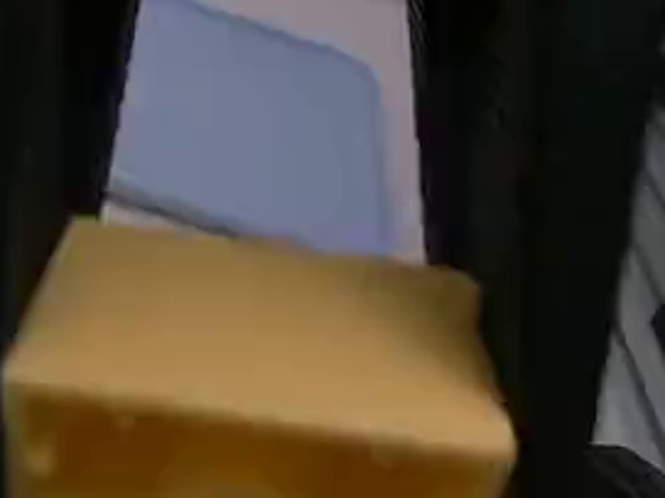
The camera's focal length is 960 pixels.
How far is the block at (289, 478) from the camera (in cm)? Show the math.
True span ≈ 3.2 cm
Endpoints: (8, 478), (504, 478)
Apparent span = 504 − 8 = 496 px
Distance from the camera = focal length × true span ÷ apparent span = 960 × 3.2 ÷ 496 = 6.2 cm
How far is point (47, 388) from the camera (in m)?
0.059
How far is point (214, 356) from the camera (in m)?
0.062
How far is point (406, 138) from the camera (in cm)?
70.3
